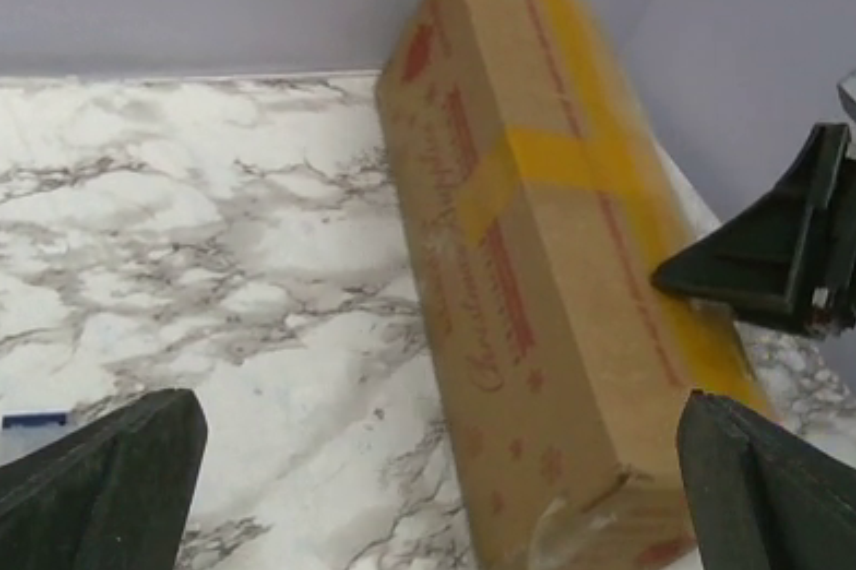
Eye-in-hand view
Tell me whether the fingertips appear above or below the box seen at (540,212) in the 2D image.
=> below
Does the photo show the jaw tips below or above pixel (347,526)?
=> above
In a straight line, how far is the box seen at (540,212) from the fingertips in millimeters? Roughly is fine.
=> 347
